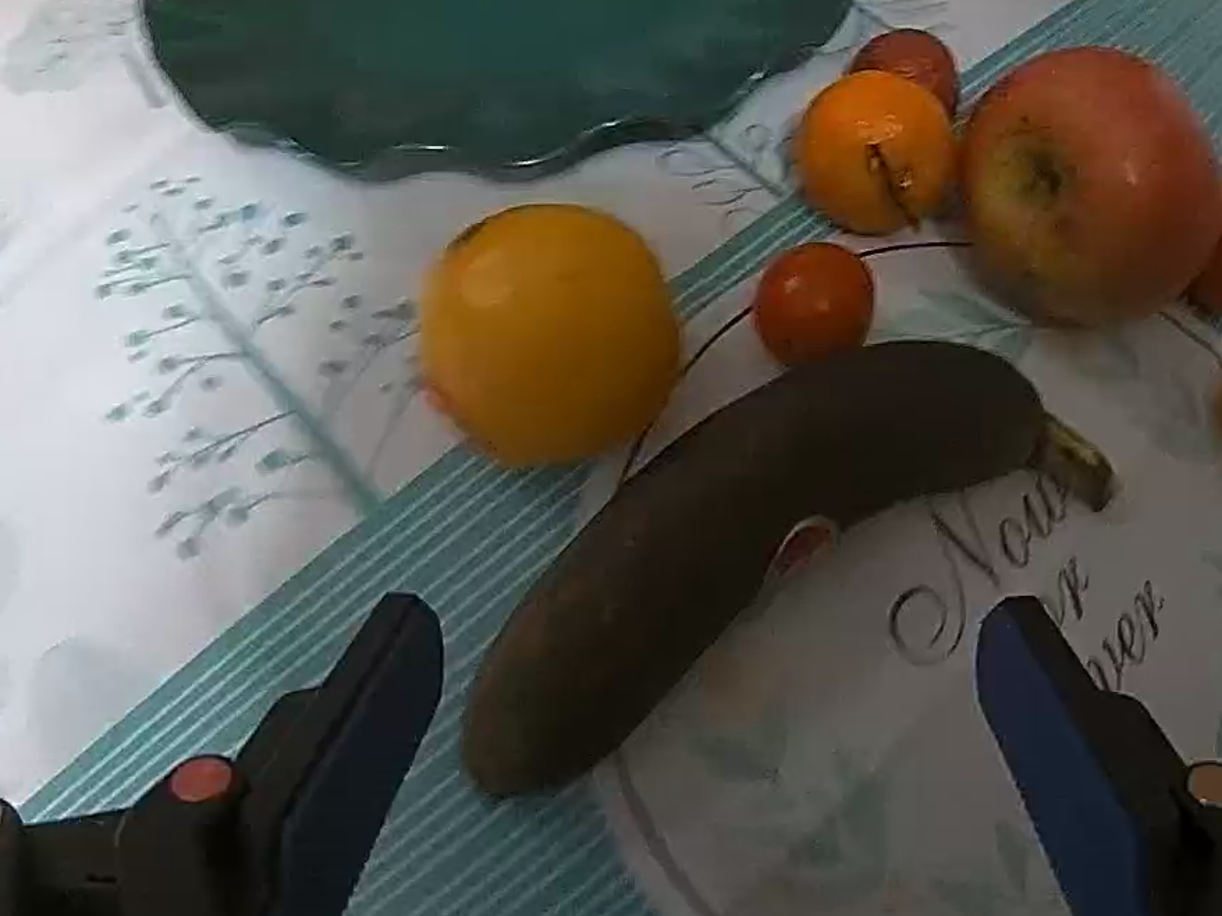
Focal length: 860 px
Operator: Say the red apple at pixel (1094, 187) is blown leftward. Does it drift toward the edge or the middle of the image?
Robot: the middle
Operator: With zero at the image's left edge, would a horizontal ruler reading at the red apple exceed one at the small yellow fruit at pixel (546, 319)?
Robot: yes
